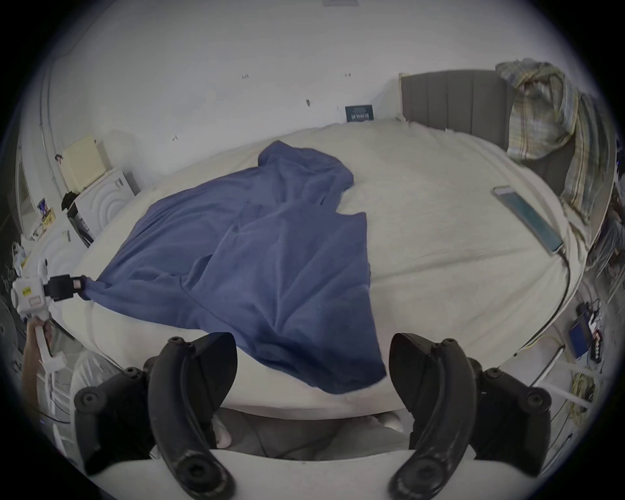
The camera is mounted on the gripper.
**Question:** how far away is the point at (264,391) from the camera in this shot
**Answer:** 11.7 cm

**Question:** please estimate depth for the point at (152,219)
**Answer:** 36.4 cm

**Question:** Is it the point at (391,209) or the point at (318,169) that's closer to the camera?
**Answer:** The point at (391,209)

**Question:** Measure the straight-line distance from the point at (264,391) to the point at (279,126).
**Answer:** 125.9 cm

**Question:** In this photo, does the point at (207,202) lie less than 67 cm from the point the shot was taken from? (yes/no)
**Answer:** Yes

**Question:** Under 10 cm from the camera, the point at (410,226)? (yes/no)
**Answer:** No

**Question:** Tell me the distance from the viewpoint to the point at (279,126).
**Answer:** 98.8 cm

**Question:** What distance is there between the point at (410,226) and the point at (318,169)?
**Answer:** 22.3 cm

